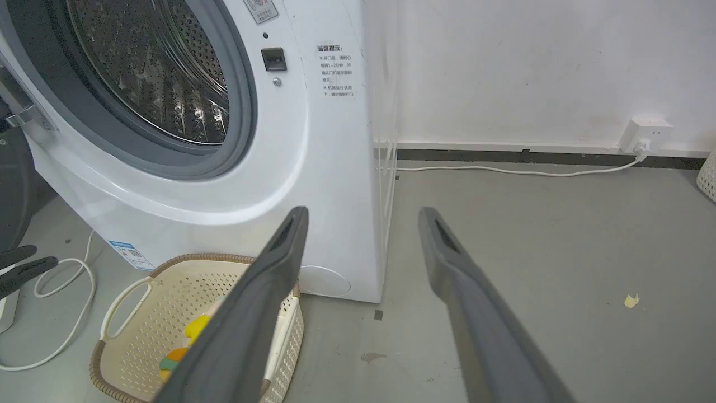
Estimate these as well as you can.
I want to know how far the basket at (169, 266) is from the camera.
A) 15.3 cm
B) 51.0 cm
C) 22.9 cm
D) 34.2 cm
B) 51.0 cm
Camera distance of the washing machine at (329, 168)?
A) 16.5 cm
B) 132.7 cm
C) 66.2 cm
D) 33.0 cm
D) 33.0 cm
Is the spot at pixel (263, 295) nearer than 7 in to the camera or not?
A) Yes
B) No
A) Yes
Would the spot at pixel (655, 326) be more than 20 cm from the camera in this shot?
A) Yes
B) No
A) Yes
